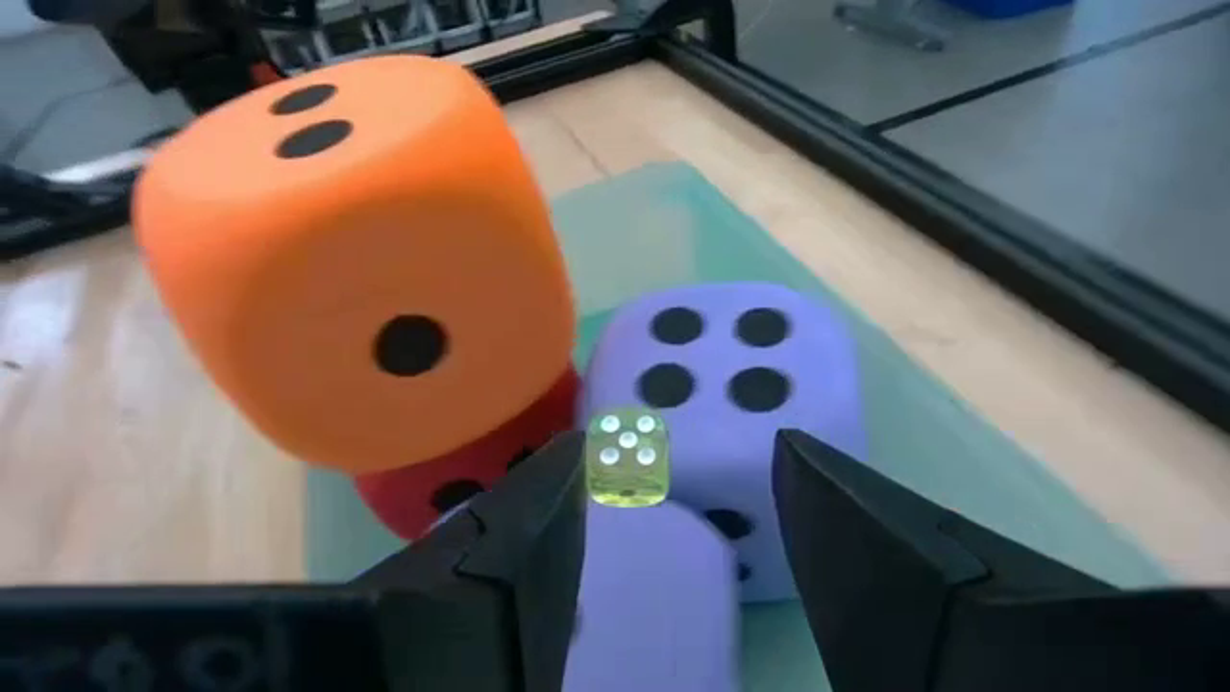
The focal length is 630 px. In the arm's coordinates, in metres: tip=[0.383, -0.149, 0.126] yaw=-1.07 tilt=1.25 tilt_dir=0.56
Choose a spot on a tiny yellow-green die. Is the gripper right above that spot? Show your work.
Tiny yellow-green die: at (629, 462)
Where the gripper would land: (698, 580)
Error right in the picture ≈ -0.009 m
Error up in the picture ≈ -0.003 m
Picture right, in the arm's axes = (cos(yaw), sin(yaw)) = (cos(-1.07), sin(-1.07)) = (0.480, -0.877)
Picture up, in the arm's axes = (-sin(yaw), cos(yaw)) = (0.877, 0.480)
Move = error right · picture right + error up · picture up = -0.009 · (0.480, -0.877) + (-0.003) · (0.877, 0.480) = (-0.007, 0.006) m
New position = tip + move = (0.383, -0.149) + (-0.007, 0.006) = (0.376, -0.143) m
Distance to move = √((-0.007)² + 0.006²) = 0.009 m
Lined up (within 0.02 m)? 0.009 < 0.02, so yes
